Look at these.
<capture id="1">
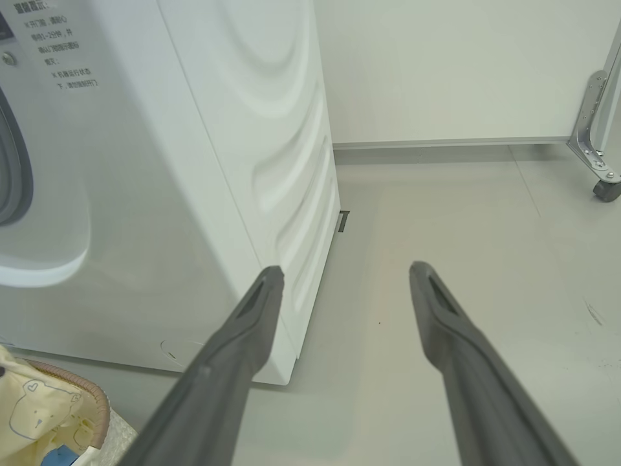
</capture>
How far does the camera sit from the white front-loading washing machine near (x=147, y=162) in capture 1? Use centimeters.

22.5 cm

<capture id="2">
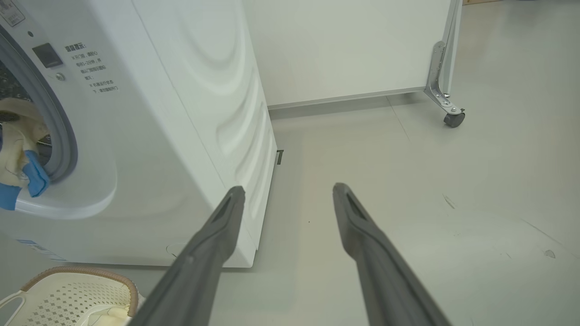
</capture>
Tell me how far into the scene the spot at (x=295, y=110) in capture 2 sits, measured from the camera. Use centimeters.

95.5 cm

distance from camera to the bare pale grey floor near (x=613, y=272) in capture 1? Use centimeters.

48.1 cm

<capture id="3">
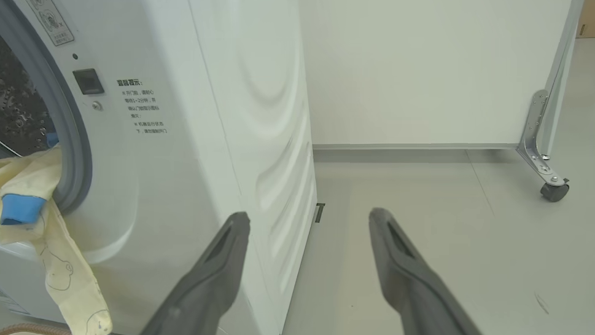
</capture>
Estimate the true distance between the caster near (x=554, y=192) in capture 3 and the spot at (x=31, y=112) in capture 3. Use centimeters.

104.9 cm

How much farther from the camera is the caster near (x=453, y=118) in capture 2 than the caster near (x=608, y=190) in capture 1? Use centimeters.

11.3 cm

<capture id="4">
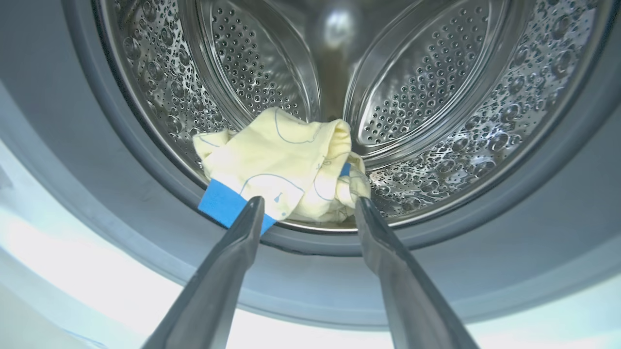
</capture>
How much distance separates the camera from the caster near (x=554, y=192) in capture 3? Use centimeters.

67.6 cm

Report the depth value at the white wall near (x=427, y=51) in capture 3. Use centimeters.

72.6 cm

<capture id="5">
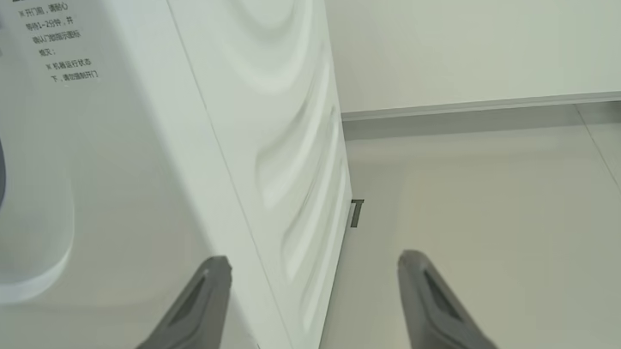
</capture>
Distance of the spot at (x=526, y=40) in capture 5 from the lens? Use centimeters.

73.2 cm

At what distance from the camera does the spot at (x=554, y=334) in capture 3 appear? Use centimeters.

45.1 cm

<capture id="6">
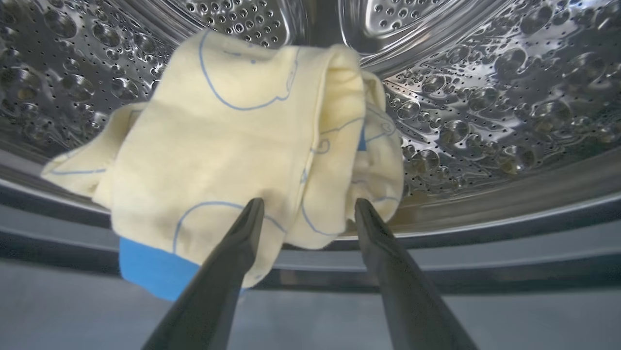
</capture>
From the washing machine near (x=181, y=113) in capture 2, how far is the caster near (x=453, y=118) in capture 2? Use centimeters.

77.4 cm

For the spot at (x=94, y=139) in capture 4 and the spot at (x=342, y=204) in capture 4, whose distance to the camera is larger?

The spot at (x=342, y=204) in capture 4

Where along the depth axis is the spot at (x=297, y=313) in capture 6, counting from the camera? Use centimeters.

12.8 cm

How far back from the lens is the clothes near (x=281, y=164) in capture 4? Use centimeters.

20.1 cm

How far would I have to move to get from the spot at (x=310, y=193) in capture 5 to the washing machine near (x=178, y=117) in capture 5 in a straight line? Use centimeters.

26.3 cm

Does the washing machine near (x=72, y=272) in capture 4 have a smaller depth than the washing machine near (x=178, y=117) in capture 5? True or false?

True

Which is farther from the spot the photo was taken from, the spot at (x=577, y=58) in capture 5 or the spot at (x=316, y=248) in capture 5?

The spot at (x=577, y=58) in capture 5

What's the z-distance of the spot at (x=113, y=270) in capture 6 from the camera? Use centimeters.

12.2 cm

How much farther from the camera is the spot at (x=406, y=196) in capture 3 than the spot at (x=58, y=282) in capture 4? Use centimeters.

61.9 cm

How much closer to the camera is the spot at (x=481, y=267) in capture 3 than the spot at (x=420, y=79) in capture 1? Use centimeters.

10.0 cm

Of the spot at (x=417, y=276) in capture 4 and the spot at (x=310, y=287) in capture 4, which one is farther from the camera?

The spot at (x=310, y=287) in capture 4

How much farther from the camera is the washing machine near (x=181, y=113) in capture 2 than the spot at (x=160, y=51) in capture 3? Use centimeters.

4.3 cm

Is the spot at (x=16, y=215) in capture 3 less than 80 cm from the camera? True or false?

True

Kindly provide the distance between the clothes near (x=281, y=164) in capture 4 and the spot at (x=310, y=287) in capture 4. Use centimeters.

9.8 cm

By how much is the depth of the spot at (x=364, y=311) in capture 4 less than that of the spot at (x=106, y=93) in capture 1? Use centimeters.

4.5 cm

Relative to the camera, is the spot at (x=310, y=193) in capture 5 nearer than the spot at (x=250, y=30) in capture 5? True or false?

False

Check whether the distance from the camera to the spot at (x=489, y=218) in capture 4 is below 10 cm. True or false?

False

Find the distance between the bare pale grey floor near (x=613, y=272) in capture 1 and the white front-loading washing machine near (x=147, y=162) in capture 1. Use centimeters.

68.8 cm

